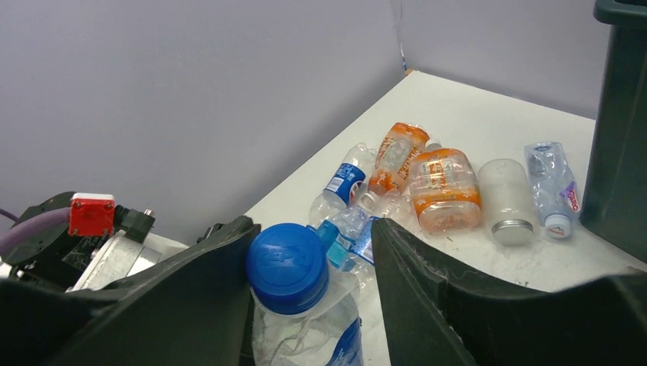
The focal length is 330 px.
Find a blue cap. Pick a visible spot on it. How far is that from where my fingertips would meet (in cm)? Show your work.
Where the fingertips would meet: pixel (314, 223), depth ≈ 14.9 cm
Blue cap: pixel (286, 264), depth ≈ 11.4 cm
Forward = object depth - fingertip depth = 11.4 - 14.9 = -3.5 cm
Right of the fingertips ≈ -0.9 cm
Down from the fingertips ≈ 1.0 cm
Total distance = sqrt(forward^2 + right^2 + down^2) = sqrt((-3.5)^2 + (-0.9)^2 + 1.0^2) = 3.7 cm
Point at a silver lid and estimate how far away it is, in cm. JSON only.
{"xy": [513, 230], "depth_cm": 47.3}
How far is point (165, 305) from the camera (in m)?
0.062
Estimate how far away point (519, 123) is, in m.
0.652
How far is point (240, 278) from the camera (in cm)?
11.7
